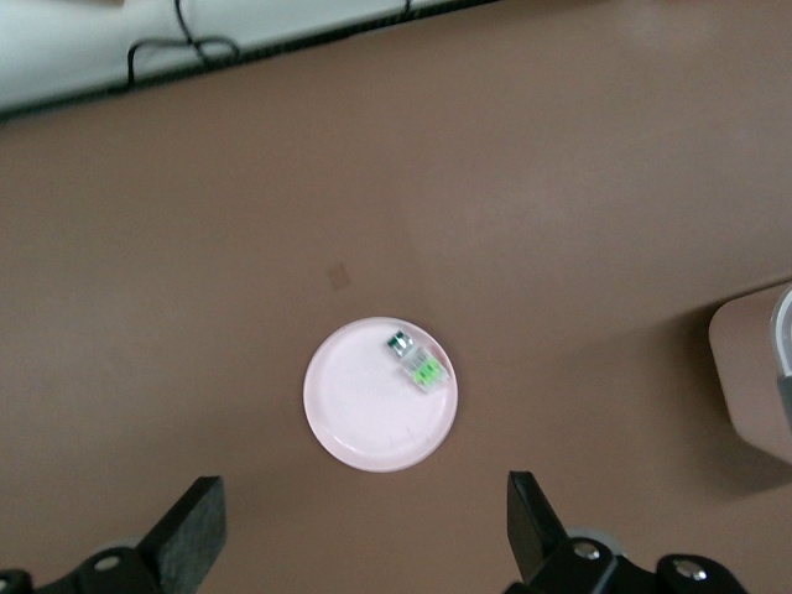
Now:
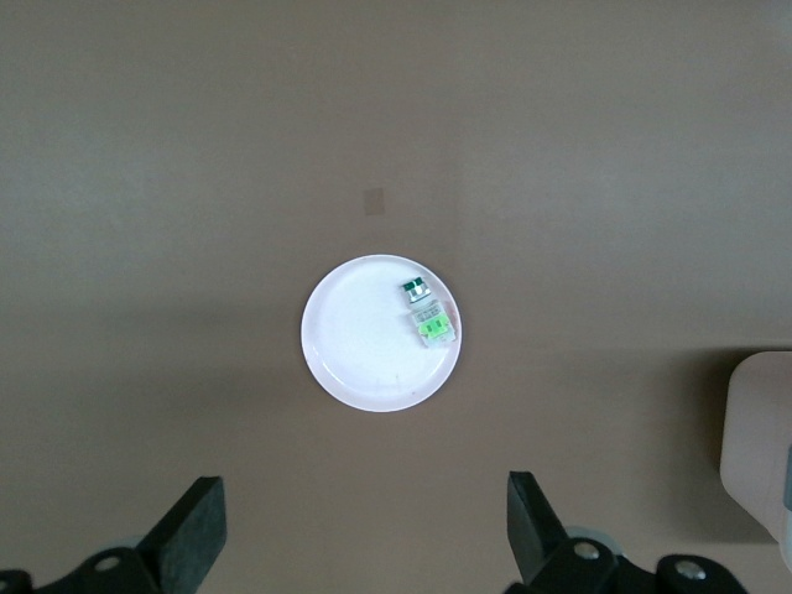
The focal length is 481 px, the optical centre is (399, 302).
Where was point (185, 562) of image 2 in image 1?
on the gripper
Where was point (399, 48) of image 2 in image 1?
[321, 139]
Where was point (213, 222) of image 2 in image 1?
[198, 338]
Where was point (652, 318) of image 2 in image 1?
[620, 303]
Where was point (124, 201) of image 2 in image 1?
[111, 343]
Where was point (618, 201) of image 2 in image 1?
[552, 210]
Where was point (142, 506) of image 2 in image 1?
out of view
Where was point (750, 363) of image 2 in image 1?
[720, 315]
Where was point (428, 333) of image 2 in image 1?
[423, 379]
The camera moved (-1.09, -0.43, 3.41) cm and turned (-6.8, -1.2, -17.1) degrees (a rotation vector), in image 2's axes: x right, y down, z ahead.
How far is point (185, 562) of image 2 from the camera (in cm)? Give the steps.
In image 1: it moves with the camera, so can't triangulate
Estimated depth ~ 12.2 cm
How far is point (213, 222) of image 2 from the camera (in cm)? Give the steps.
In image 1: (198, 338)
Lens distortion: small
Corrected for the turn = (198, 338) rotated by (6.8, 1.2, 17.1) degrees = (215, 223)
Disparity in x = 215 - 213 = 2 px, too small to triangulate
Estimated depth ~ 55.2 cm
